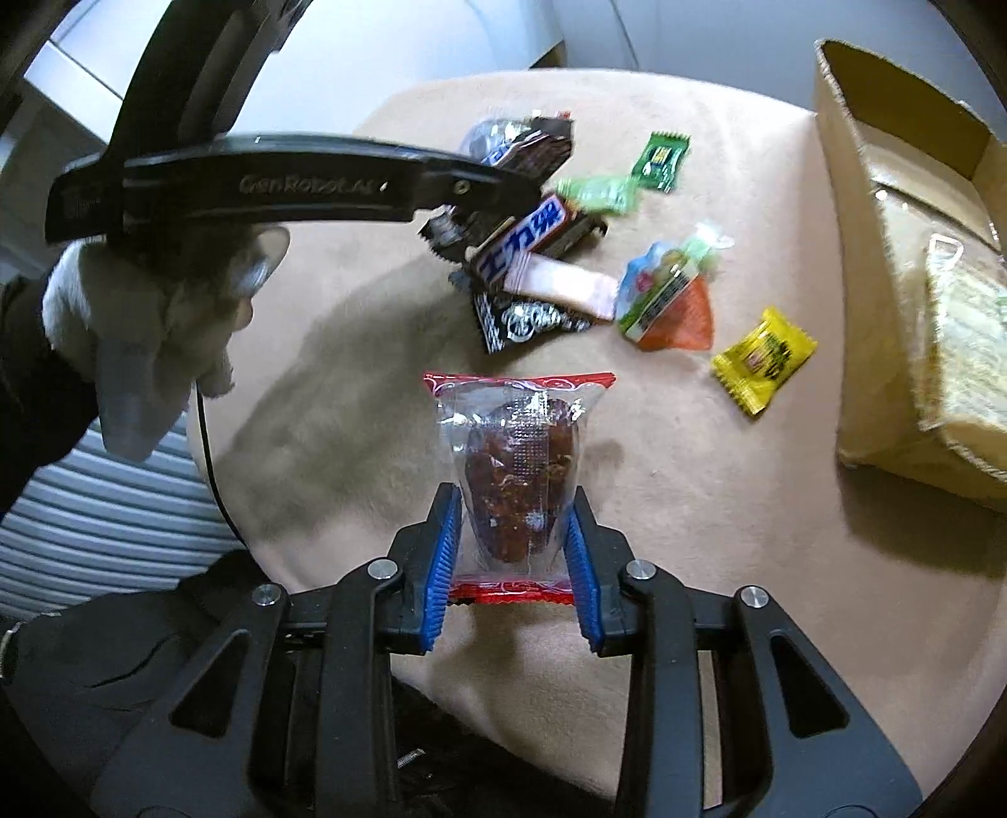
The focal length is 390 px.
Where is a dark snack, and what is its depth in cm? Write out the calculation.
Position in the image: (519, 464)
Endpoints: (465, 474), (572, 480)
Size in the image = sqrt((572 - 465)^2 + (480 - 474)^2) = 107 px
True size: about 2.8 cm
Distance = focal length * true size / size in the image = 390 * 2.8 / 107 = 10.2 cm
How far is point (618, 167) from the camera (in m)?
0.191
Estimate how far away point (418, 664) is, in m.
0.148
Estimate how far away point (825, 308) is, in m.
0.129
